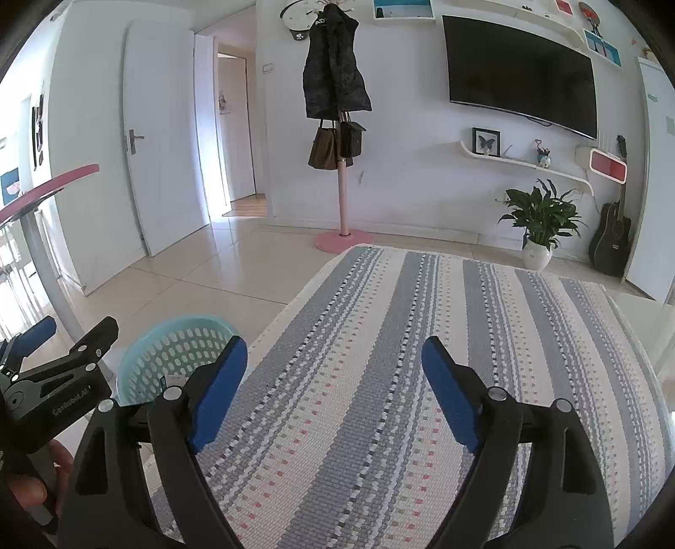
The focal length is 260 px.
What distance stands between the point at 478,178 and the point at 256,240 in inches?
61.87

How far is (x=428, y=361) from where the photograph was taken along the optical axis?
103 millimetres

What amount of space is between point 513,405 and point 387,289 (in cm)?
37.7

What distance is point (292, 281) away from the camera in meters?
1.272

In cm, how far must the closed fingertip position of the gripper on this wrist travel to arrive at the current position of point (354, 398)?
15.8

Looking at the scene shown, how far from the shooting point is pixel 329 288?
44.7 cm

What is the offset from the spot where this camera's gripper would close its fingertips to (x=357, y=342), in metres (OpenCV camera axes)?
(0.026, 0.052, 0.201)

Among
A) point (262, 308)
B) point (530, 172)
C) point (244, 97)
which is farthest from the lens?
point (244, 97)

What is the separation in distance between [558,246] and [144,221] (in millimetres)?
3061

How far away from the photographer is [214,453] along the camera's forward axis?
7.38 inches

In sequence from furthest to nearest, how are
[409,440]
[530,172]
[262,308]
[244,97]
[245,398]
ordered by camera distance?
[244,97]
[530,172]
[262,308]
[245,398]
[409,440]

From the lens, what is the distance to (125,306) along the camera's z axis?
1095 millimetres

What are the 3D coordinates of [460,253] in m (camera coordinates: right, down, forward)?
(0.756, -0.130, 1.474)

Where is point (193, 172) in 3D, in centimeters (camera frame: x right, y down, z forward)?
(-130.5, -92.0, 197.6)

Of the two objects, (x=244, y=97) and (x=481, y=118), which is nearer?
(x=481, y=118)

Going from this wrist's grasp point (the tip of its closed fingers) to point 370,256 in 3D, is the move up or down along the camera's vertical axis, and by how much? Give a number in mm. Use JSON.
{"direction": "up", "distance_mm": 75}

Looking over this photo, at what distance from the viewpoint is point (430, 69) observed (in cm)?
114.5

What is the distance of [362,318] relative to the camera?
37.3 cm

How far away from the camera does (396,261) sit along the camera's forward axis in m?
0.520

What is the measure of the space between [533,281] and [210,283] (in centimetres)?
138.7

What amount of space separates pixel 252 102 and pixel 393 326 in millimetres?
3611

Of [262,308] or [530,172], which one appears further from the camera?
[530,172]

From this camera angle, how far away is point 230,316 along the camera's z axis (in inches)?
40.84

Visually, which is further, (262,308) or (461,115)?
(461,115)

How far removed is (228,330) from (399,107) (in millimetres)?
1559

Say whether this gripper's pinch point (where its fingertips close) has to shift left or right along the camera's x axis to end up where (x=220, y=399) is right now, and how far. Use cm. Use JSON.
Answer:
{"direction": "left", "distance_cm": 4.2}

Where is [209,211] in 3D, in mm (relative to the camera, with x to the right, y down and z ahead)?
(-1271, -626, 2320)
